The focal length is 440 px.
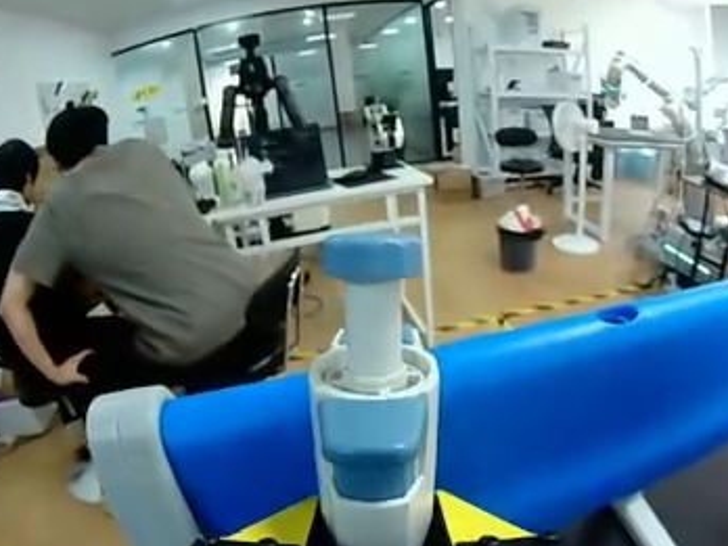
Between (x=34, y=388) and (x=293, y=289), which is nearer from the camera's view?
(x=293, y=289)

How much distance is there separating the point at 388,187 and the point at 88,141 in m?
1.016

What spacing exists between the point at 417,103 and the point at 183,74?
3.044 metres

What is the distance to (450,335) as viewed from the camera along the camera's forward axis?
1.969 metres

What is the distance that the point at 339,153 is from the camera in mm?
5665

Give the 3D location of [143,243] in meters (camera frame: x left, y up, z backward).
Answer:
(0.510, 0.081, -0.942)

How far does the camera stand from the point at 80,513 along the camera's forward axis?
3.961ft

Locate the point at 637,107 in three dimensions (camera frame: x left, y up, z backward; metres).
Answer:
(-2.863, 1.875, -3.875)

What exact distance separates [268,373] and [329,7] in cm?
528.4

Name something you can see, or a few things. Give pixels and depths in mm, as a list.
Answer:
- stand (626, 396): 115 mm

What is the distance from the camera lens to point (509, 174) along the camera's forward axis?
2961 millimetres

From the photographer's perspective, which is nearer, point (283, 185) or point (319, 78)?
point (283, 185)

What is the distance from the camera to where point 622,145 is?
2.530m

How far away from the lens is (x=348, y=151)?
5.682m

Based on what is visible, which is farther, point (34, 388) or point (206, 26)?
point (206, 26)

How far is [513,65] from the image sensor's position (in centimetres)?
414.0

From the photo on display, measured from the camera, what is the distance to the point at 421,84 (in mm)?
5481

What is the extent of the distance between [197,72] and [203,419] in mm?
5862
